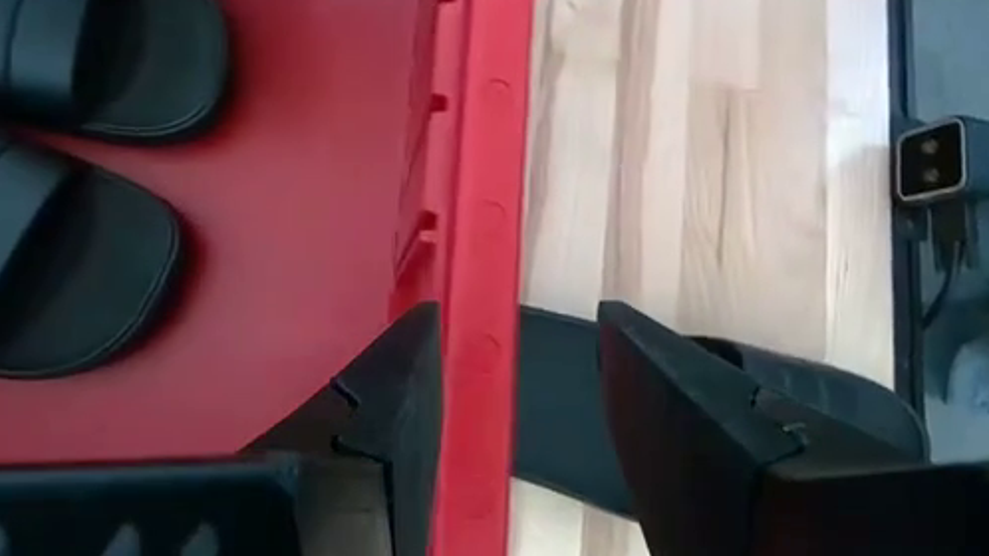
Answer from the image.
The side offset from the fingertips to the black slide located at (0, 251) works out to 21 cm left.
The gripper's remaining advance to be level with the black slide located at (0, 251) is 15 cm.
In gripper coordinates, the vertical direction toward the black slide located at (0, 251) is down.
